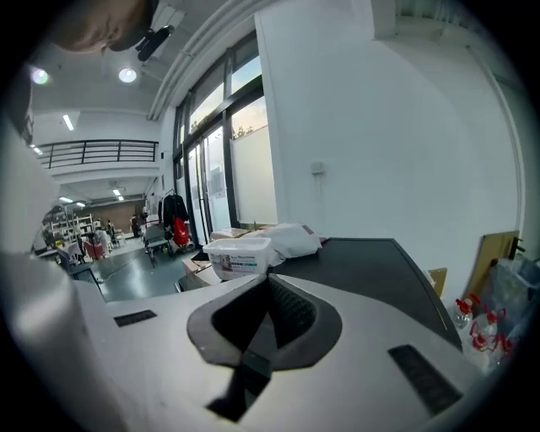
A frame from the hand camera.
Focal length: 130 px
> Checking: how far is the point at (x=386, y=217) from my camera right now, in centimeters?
I'd estimate 66.2 cm.
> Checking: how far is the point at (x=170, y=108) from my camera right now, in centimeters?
I'd estimate 280.2 cm.
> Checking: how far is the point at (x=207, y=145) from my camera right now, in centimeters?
I'd estimate 208.2 cm.
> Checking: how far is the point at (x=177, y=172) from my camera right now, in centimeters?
I'd estimate 313.1 cm.
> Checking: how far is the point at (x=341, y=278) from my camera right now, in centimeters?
I'd estimate 24.3 cm.
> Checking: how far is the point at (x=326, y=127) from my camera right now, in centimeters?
I'd estimate 77.8 cm.
